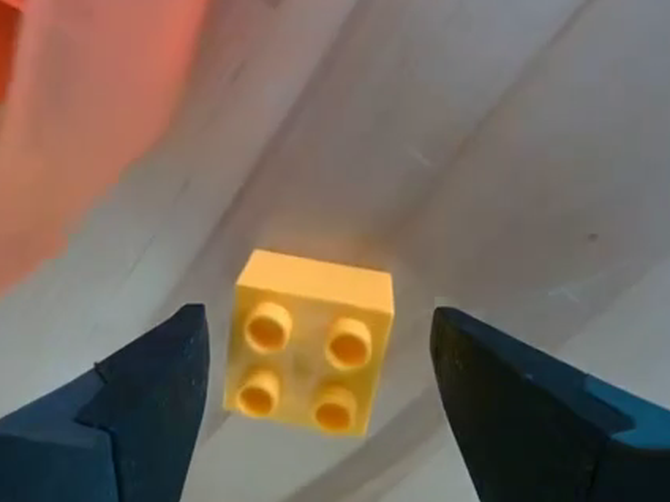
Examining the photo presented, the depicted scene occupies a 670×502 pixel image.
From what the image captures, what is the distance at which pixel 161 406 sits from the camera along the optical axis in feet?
0.244

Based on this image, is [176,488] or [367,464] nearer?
[176,488]

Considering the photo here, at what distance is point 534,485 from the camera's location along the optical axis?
7.5cm

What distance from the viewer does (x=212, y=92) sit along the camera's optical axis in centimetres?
10.7

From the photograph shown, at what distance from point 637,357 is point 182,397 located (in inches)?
4.04

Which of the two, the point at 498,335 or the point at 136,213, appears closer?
the point at 498,335

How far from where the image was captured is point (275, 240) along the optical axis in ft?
0.389

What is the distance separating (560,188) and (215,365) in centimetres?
9.1

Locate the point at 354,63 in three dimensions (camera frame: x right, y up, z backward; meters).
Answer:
(0.004, 0.038, -0.105)

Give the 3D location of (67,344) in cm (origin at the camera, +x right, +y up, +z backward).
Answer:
(-7.3, -2.6, -13.2)

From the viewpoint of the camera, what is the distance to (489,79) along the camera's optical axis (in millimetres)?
105

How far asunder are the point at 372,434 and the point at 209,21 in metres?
0.108

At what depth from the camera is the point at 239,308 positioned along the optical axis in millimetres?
101

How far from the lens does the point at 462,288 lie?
4.75 inches

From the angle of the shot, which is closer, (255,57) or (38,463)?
(38,463)

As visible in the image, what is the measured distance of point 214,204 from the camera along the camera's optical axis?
0.381ft

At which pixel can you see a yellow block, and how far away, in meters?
[308, 343], 0.101 meters

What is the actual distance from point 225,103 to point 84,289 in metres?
0.061
